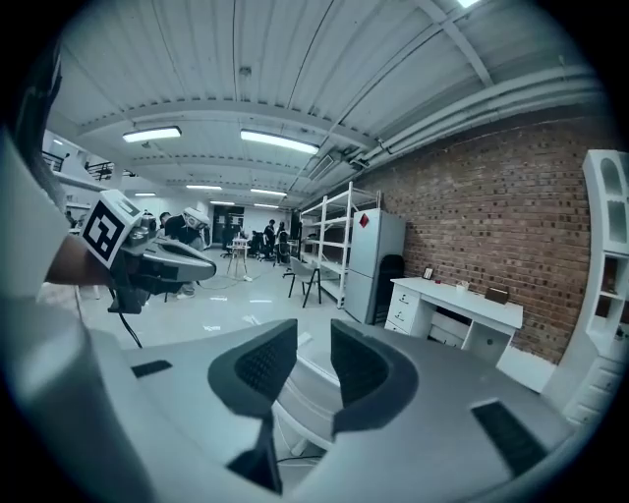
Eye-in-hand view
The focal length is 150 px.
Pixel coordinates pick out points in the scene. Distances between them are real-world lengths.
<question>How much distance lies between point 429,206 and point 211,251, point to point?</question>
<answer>6.02 m</answer>
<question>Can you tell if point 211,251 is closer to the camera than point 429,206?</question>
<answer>no</answer>
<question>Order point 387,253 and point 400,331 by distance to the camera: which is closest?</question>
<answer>Going with point 400,331.</answer>
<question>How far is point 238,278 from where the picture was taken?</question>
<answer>The depth is 3.10 m.</answer>
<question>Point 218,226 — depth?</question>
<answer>The depth is 4.65 m.</answer>
